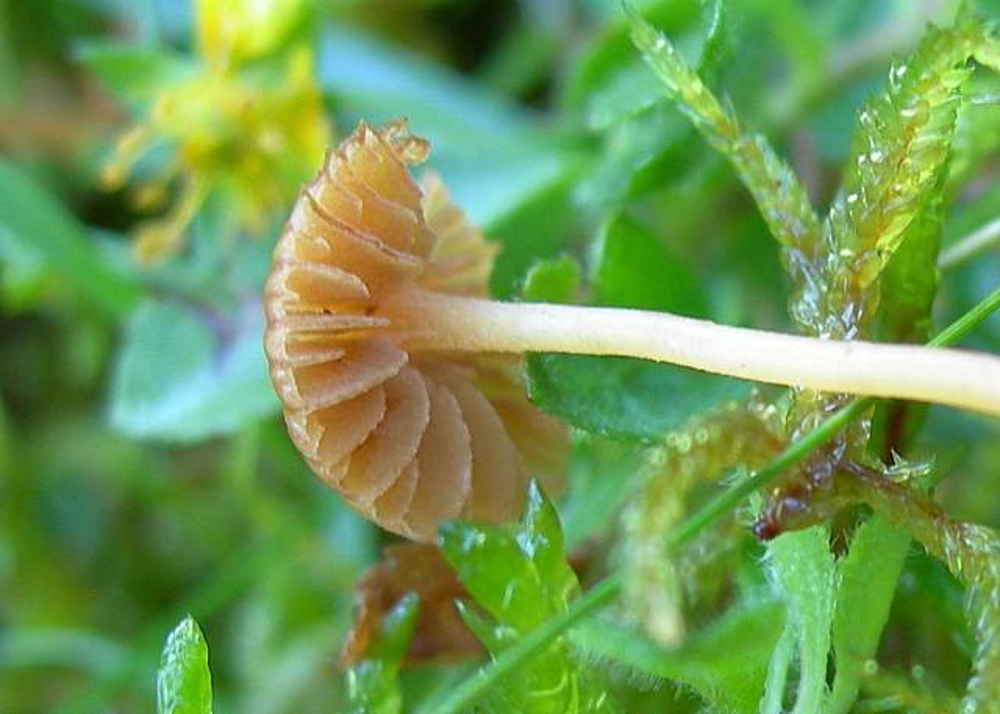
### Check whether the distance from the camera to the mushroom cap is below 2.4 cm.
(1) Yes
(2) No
2

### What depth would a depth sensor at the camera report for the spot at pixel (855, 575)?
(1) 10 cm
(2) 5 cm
2

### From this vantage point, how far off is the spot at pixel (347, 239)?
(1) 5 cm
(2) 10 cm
1

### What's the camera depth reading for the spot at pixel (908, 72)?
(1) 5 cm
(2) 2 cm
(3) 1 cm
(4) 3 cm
1

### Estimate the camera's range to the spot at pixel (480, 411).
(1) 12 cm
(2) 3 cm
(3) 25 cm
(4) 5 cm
4

